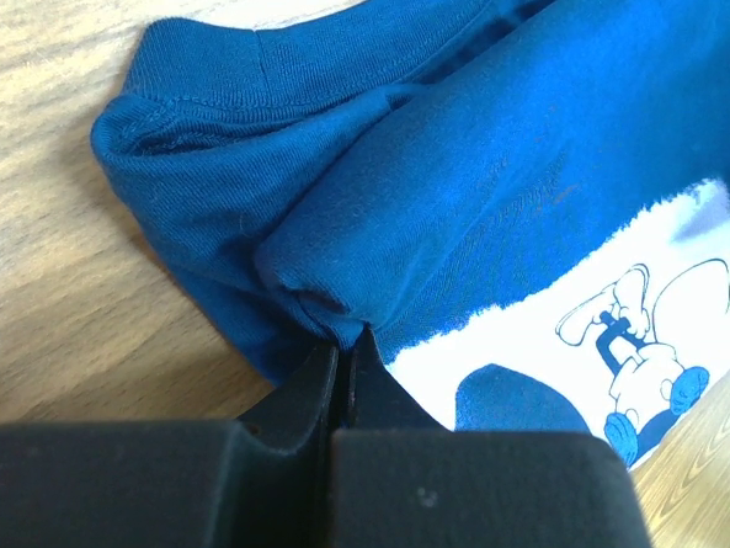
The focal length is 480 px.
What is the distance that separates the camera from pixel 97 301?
11.6cm

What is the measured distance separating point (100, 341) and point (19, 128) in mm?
51

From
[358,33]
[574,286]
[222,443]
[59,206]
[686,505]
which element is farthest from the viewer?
[686,505]

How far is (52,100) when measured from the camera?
104 millimetres

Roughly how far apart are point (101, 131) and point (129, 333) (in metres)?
0.049

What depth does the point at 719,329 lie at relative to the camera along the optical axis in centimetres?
21.1

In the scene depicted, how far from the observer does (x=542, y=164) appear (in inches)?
6.39

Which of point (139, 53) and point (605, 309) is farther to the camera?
point (605, 309)

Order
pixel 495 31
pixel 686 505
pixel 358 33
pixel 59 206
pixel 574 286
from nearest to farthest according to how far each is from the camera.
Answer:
1. pixel 59 206
2. pixel 358 33
3. pixel 495 31
4. pixel 574 286
5. pixel 686 505

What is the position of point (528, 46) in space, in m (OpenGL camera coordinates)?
(0.050, 0.070, -0.147)

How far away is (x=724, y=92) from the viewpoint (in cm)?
20.0

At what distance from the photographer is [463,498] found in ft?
0.100

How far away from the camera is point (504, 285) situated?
0.553 feet

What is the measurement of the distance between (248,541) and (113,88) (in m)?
0.106

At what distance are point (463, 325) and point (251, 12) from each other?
11.3 cm

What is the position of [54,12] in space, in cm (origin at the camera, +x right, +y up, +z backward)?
(-6.6, 5.5, -10.2)

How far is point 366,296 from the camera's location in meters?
0.125

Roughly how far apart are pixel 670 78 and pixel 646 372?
11.7cm

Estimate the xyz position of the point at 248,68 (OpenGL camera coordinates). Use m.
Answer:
(-0.030, 0.052, -0.122)

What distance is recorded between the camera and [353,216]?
0.403 feet

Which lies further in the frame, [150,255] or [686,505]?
[686,505]

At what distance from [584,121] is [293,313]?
0.121 m
